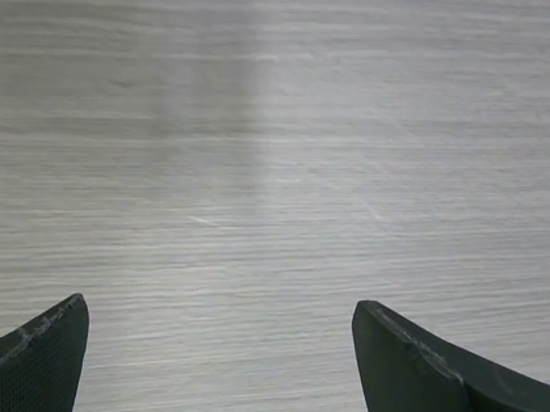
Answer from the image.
what is distance between the spot at pixel [247, 331] and the spot at pixel [362, 42]
Measure in centimetres. Reply in plain English.
The Euclidean distance from the spot at pixel [247, 331] to the spot at pixel [362, 42] measures 15.4 cm.
Of the spot at pixel [127, 50] and the spot at pixel [120, 385], which lies nearer to the camera? Reply in plain English.
Weighing the spot at pixel [127, 50] against the spot at pixel [120, 385] for camera distance, the nearer is the spot at pixel [127, 50].
Depth of the spot at pixel [145, 100] from the viewer? Measure in centimetres. Reply in plain English.
The distance from the camera to the spot at pixel [145, 100] is 22.7 cm.
what is distance of the spot at pixel [362, 42] to the camera
Measure in centimetres. Reply in plain English.
The estimated depth of the spot at pixel [362, 42] from the camera is 24.4 cm.
How far off is the spot at pixel [85, 326] from whoever took this picture? Measure in centimetres. Reply in plain English.
In this image, the depth of the spot at pixel [85, 326] is roughly 14.1 cm.
is the spot at pixel [406, 34] closer than 40 cm to the camera
Write 1 for yes and 0 for no.
1
What distance is the spot at pixel [247, 331] from the camera at? Measure in centimetres. Reply in plain English.
The estimated depth of the spot at pixel [247, 331] from the camera is 27.3 cm.
